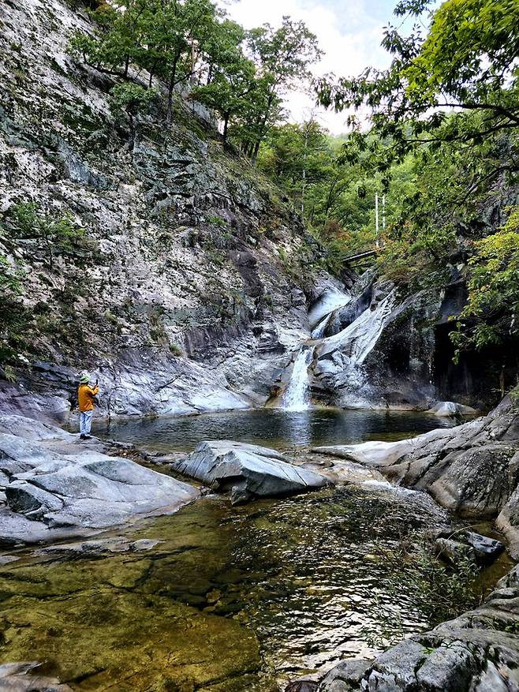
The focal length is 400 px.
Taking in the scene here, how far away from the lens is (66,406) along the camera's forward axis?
15.4m

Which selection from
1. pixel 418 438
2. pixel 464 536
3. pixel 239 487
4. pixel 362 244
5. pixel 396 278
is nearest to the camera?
pixel 464 536

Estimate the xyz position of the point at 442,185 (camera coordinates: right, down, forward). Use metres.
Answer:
(2.97, -2.61, 6.43)

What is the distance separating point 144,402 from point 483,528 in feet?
49.0

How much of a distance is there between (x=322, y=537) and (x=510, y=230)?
1089 centimetres

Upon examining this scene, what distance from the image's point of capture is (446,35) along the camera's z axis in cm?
448

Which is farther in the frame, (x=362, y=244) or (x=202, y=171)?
(x=362, y=244)

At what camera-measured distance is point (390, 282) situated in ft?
79.8

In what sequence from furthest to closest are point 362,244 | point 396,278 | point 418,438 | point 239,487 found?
point 362,244
point 396,278
point 418,438
point 239,487

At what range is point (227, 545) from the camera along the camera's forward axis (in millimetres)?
5133

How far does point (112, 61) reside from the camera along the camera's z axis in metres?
27.7

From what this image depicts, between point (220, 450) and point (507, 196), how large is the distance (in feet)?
63.4

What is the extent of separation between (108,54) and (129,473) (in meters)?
31.1

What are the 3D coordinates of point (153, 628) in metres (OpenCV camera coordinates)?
(-0.90, 2.39, 3.35)

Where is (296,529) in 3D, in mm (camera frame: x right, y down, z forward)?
(525, 2621, 5664)

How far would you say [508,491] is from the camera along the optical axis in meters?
6.06

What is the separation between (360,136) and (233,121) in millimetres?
37092

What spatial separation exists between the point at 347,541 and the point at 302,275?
28.7 m

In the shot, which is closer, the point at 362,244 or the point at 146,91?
the point at 146,91

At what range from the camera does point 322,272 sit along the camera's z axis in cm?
3491

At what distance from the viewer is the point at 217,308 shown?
2431 centimetres

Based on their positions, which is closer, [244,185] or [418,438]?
[418,438]

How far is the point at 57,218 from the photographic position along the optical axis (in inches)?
807
